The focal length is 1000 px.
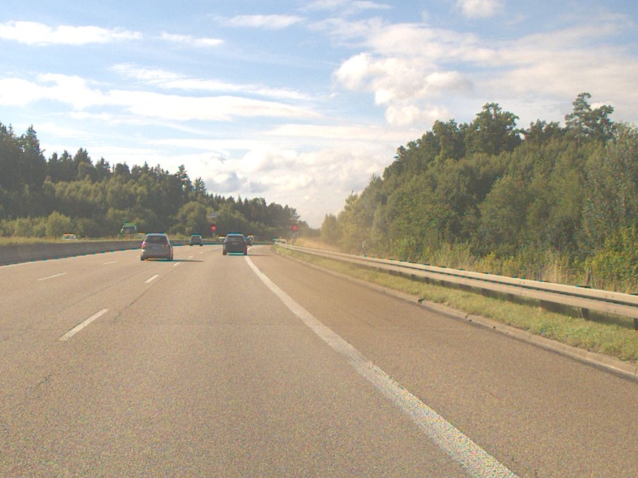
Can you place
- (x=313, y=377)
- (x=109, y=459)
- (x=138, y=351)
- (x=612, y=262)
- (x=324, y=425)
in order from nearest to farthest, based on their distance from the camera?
(x=109, y=459) < (x=324, y=425) < (x=313, y=377) < (x=138, y=351) < (x=612, y=262)

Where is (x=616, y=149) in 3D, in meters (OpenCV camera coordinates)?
(19.01, -5.52, 66.29)

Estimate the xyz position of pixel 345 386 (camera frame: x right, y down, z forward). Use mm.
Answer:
(261, 1440, 10291)

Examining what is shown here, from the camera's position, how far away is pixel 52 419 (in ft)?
26.4

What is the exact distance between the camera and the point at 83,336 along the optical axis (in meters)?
14.6

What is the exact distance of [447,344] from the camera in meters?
14.6

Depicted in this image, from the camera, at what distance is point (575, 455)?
24.4ft

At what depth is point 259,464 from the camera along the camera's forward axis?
6.67 meters

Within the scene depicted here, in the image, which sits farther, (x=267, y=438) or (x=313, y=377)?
(x=313, y=377)

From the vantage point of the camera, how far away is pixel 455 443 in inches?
299

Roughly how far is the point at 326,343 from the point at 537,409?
214 inches

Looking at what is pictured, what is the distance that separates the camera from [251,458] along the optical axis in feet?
22.5

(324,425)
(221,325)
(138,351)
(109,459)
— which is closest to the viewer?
(109,459)

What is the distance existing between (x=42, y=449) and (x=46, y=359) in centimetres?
503

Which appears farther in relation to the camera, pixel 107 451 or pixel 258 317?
pixel 258 317

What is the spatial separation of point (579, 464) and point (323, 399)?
2.94 m

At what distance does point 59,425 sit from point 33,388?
1928 millimetres

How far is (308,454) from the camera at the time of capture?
7127 millimetres

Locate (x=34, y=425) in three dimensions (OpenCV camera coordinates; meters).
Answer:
(-2.24, 1.41, 7.71)

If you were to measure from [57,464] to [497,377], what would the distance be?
595cm

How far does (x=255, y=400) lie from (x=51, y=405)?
186cm

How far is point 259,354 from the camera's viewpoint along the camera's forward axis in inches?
502

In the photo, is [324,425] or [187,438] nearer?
[187,438]
